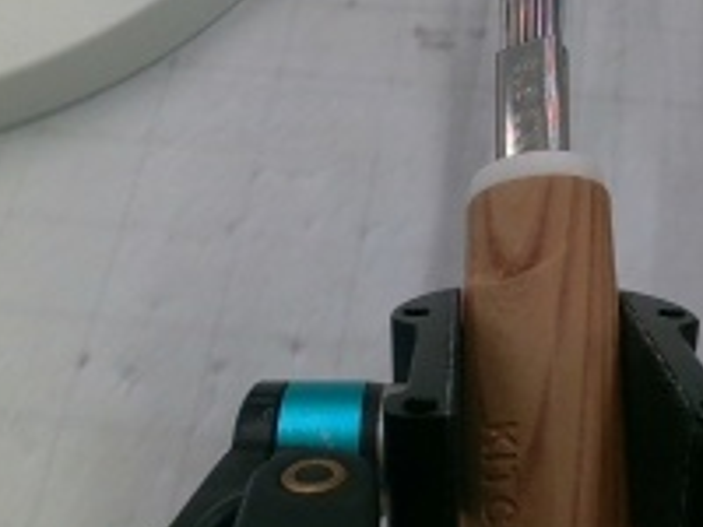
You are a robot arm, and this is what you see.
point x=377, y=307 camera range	14.7 cm.
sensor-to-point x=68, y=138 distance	17.6 cm.
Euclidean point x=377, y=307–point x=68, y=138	7.9 cm.
